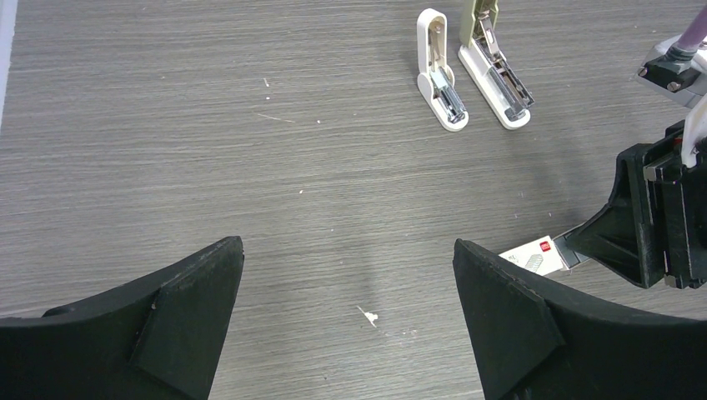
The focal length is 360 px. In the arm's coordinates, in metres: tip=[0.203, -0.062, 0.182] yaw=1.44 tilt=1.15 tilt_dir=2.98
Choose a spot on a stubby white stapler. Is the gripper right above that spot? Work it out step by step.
Stubby white stapler: at (435, 78)
Where the gripper would land: (335, 276)
Error right in the picture ≈ 0.093 m
Error up in the picture ≈ 0.183 m
Picture right, in the arm's axes = (cos(yaw), sin(yaw)) = (cos(1.44), sin(1.44)) = (0.130, 0.991)
Picture up, in the arm's axes = (-sin(yaw), cos(yaw)) = (-0.991, 0.130)
Move = error right · picture right + error up · picture up = 0.093 · (0.130, 0.991) + 0.183 · (-0.991, 0.130) = (-0.169, 0.116) m
New position = tip + move = (0.203, -0.062) + (-0.169, 0.116) = (0.034, 0.054) m
Length of the move = √((-0.169)² + 0.116²) = 0.205 m
Lined up (within 0.02 m)? 0.205 ≥ 0.02, so no
